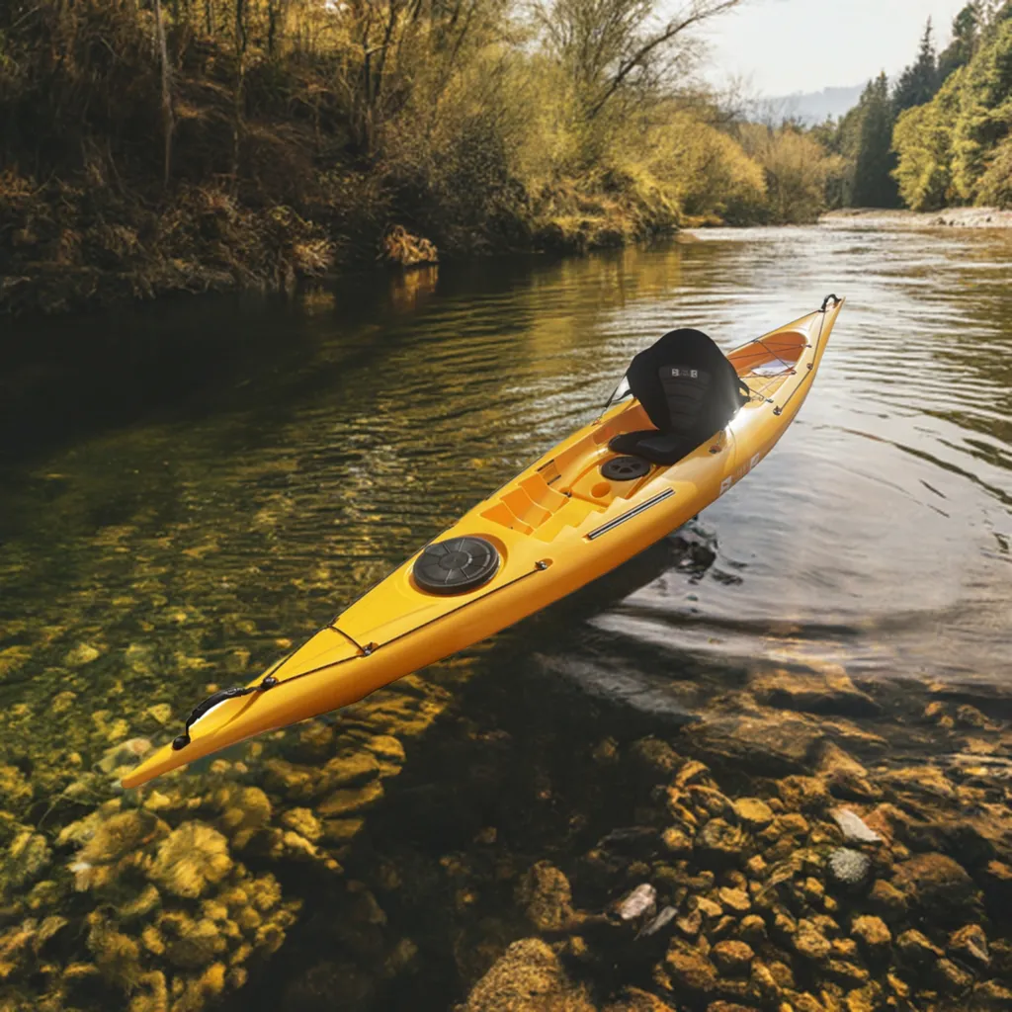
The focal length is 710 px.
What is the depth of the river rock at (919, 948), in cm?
226.2
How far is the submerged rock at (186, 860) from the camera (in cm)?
264.3
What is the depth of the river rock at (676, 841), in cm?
267.6
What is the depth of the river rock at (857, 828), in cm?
268.9
